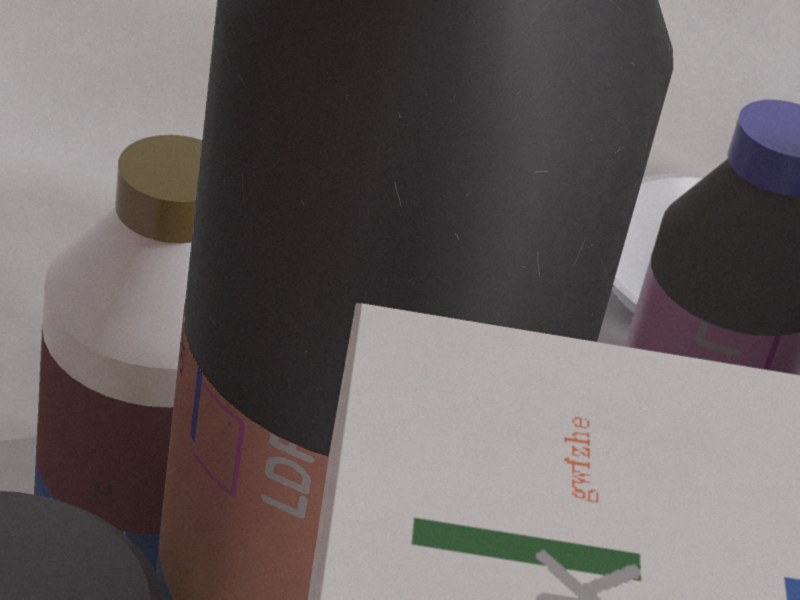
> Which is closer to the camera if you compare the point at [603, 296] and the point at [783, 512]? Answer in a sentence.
Of the point at [603, 296] and the point at [783, 512], the camera is closer to the point at [783, 512].
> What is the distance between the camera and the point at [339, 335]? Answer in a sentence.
The point at [339, 335] is at a depth of 14.1 in.
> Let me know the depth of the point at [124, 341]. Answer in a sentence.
The point at [124, 341] lies at roughly 19.1 in from the camera.
